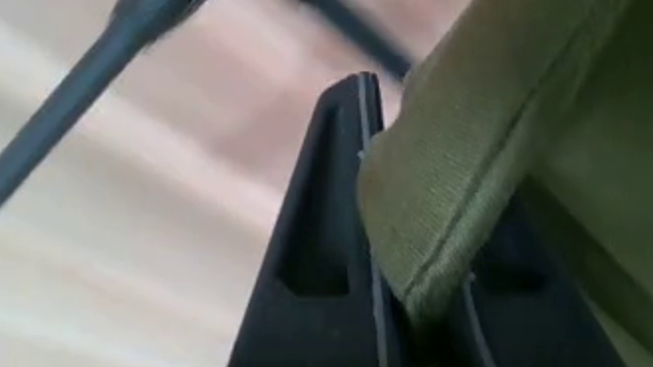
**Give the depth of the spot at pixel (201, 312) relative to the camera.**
32 inches.

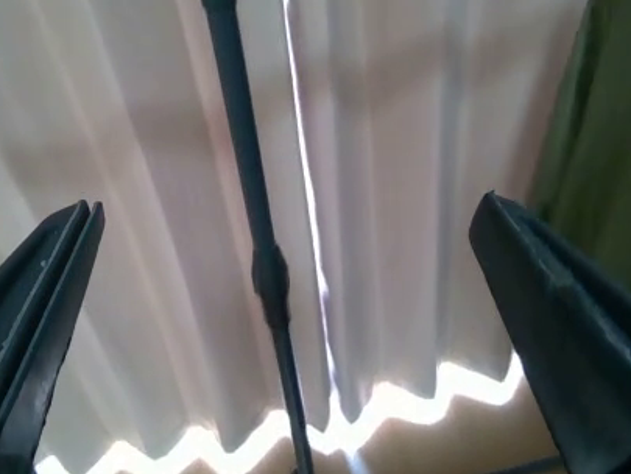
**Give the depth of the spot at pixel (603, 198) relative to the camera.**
26 inches.

